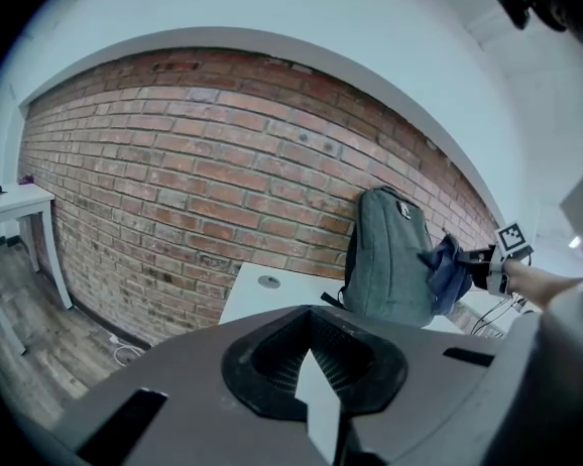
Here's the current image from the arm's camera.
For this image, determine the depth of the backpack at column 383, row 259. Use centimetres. 29.3cm
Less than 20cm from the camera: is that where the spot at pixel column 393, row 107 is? nope
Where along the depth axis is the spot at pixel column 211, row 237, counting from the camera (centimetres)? 46.8cm
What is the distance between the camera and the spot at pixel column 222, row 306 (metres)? 0.536m
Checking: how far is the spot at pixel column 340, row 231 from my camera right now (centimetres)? 51.0cm
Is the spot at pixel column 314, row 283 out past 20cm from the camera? yep
